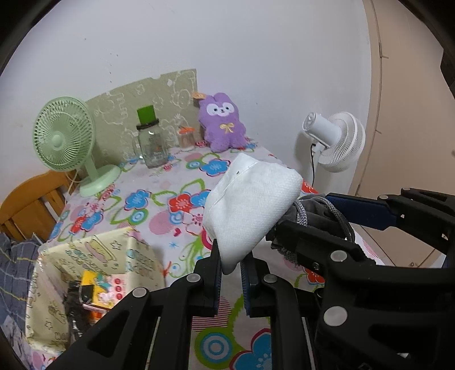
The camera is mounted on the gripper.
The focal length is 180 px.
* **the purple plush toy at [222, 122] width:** 12.5 centimetres
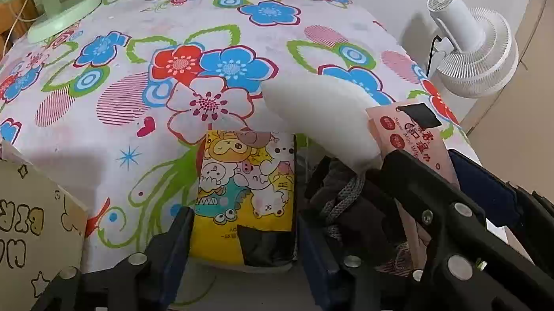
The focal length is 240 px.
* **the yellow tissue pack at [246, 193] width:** 4.7 centimetres
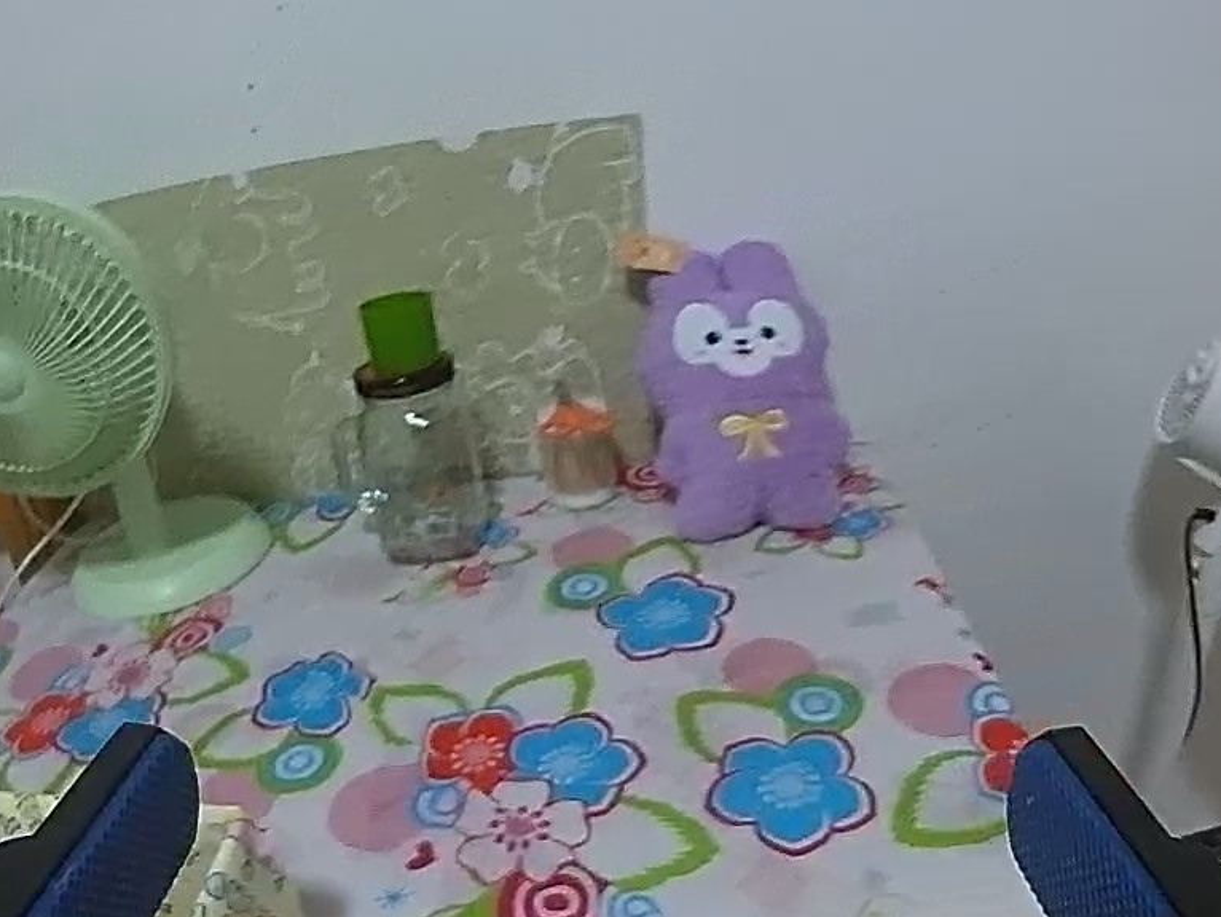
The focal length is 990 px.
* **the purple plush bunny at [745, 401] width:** 13.1 centimetres
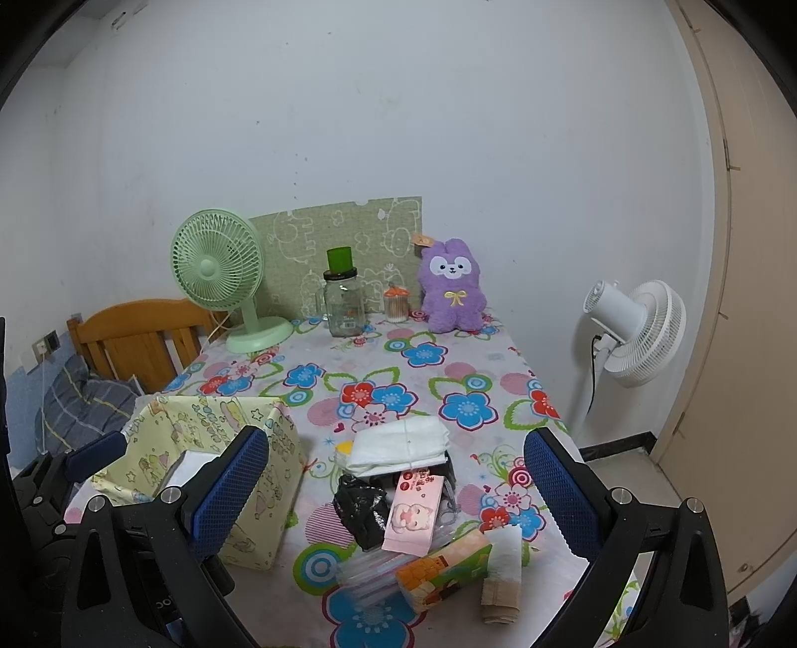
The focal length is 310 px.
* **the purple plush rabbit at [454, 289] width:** 12.7 centimetres
